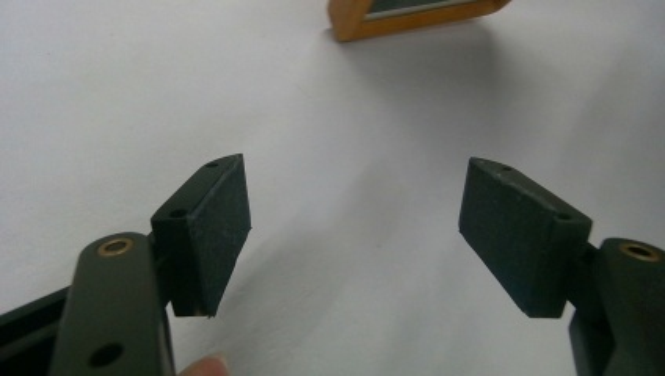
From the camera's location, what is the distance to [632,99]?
216 mm

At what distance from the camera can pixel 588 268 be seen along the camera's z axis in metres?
0.06

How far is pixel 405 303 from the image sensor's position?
0.416 ft

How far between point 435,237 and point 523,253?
0.07 m

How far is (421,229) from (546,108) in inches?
4.81

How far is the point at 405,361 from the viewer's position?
11.6 centimetres

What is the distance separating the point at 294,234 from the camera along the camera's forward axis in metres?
0.13

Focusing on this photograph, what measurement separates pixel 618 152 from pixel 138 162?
246 millimetres

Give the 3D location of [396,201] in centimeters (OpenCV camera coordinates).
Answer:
(2.9, 0.6, 15.1)

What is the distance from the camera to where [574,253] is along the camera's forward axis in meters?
0.07

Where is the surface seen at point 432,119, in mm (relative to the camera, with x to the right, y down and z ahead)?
(54, -36, 182)

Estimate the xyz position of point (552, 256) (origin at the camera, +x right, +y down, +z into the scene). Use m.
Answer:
(0.043, 0.013, 0.065)

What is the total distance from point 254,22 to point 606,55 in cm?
24.2

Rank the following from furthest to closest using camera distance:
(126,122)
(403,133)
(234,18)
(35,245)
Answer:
(234,18)
(403,133)
(126,122)
(35,245)

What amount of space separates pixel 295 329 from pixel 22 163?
123mm

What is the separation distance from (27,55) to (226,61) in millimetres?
90

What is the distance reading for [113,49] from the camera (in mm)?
171

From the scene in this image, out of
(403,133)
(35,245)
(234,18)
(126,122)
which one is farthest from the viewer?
(234,18)

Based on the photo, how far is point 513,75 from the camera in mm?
211

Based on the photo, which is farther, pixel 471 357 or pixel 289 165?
pixel 289 165

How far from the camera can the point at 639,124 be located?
204 millimetres

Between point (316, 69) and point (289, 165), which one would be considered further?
point (316, 69)

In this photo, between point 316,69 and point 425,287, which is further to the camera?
point 316,69
